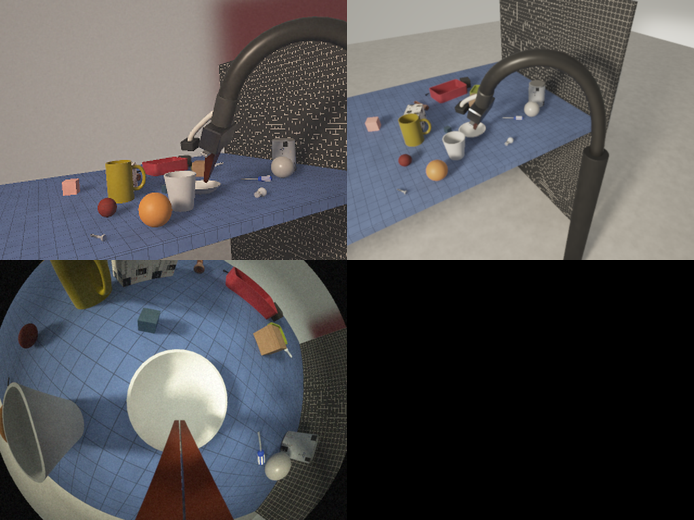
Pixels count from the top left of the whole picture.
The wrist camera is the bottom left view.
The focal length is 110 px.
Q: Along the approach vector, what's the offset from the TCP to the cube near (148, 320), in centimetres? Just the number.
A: 4.7
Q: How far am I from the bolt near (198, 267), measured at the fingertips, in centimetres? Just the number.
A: 30.7
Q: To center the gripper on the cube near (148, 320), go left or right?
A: left
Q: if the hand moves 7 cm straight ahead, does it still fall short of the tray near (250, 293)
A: yes
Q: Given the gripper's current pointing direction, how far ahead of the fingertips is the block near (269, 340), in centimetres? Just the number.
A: 9.2
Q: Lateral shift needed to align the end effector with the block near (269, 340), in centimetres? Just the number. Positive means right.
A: 17.1
